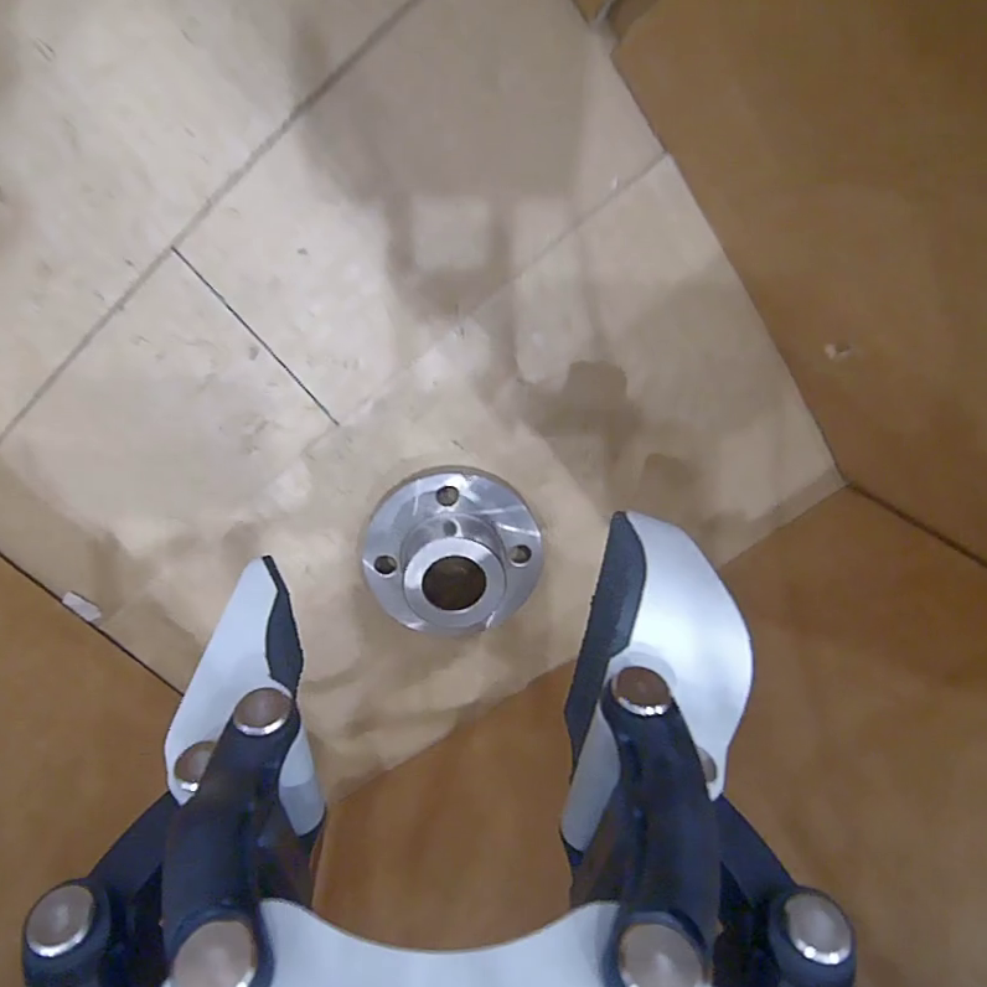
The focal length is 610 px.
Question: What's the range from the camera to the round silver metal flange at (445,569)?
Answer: 19.3 cm

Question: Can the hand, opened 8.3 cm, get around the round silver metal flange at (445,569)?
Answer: Yes

